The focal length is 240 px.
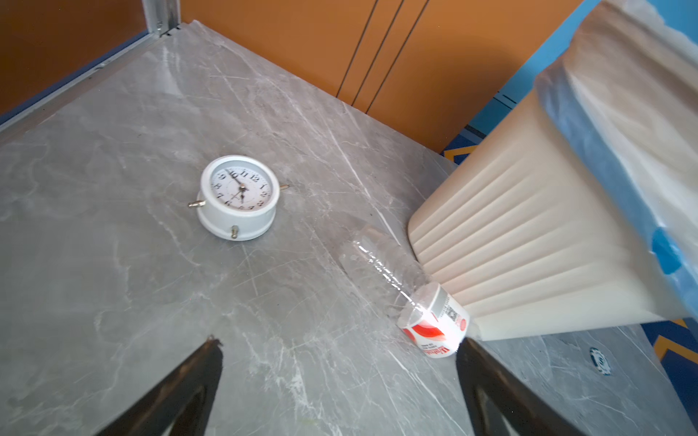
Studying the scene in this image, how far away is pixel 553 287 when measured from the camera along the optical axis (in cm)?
22.5

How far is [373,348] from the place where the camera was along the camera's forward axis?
0.934 ft

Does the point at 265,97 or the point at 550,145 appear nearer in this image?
the point at 550,145

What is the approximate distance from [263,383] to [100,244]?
0.639 ft

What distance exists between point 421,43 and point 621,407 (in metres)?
0.661

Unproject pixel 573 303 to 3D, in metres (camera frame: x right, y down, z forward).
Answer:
(0.207, 0.074, 0.216)

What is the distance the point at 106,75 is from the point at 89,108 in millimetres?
65

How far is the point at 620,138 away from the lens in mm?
169

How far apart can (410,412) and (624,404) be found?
1.415 ft

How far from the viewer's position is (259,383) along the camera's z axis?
0.226 metres

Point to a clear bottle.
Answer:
(434, 321)

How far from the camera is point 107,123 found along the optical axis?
0.952 ft

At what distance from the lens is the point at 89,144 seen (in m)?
0.270

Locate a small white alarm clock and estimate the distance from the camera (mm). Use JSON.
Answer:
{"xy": [240, 196], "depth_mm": 268}

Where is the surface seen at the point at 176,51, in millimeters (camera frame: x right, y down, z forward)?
(-264, -244, 393)

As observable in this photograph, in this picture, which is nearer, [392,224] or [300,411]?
[300,411]

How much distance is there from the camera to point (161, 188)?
27.8 cm

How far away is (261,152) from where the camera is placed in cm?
36.2

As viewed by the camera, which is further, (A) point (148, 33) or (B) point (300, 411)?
(A) point (148, 33)
